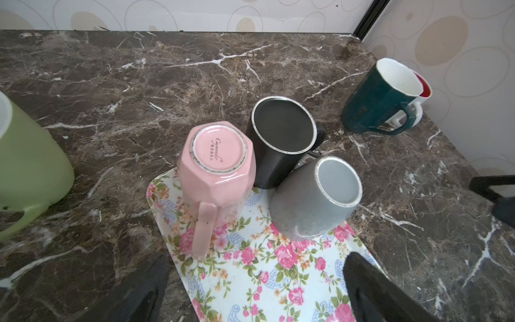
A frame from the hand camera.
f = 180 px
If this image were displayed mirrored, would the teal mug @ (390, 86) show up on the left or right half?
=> left
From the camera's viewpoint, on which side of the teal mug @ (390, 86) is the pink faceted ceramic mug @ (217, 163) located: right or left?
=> left
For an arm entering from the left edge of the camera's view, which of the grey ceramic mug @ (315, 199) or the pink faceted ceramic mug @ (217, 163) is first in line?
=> the pink faceted ceramic mug
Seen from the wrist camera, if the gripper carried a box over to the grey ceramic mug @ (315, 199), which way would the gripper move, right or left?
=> right
